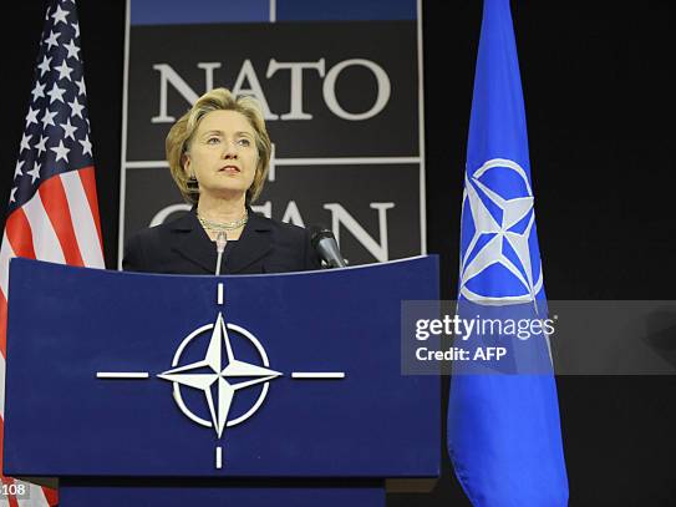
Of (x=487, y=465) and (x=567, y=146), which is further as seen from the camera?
(x=567, y=146)

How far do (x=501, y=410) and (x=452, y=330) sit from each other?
5.90 ft

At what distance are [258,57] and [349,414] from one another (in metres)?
5.61

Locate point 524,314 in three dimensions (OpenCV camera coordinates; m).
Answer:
(0.56, 0.18, 6.87)

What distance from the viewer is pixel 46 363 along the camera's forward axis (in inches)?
148

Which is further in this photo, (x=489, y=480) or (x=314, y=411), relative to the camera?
(x=489, y=480)

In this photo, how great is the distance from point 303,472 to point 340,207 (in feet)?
17.4

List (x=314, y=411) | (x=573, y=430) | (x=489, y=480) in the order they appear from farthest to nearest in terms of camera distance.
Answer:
(x=573, y=430), (x=489, y=480), (x=314, y=411)

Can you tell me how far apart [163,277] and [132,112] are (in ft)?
17.9

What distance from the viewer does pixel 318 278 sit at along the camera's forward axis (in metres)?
3.81

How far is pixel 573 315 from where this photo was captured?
28.6 ft

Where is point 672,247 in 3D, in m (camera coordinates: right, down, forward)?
(1.29, -0.02, 8.84)

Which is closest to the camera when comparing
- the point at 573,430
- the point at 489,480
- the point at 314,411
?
the point at 314,411

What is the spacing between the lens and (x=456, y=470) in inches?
270

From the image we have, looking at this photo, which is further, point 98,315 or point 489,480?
point 489,480

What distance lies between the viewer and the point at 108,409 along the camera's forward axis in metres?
3.72

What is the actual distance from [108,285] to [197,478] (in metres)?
0.36

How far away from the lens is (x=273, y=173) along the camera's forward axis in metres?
9.03

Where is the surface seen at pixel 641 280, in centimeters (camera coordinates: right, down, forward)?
(117, 11, 880)

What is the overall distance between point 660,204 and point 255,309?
17.6 ft

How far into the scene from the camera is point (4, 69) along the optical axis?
31.4ft

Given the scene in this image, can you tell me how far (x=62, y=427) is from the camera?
371 cm

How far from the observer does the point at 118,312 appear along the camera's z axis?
378 centimetres
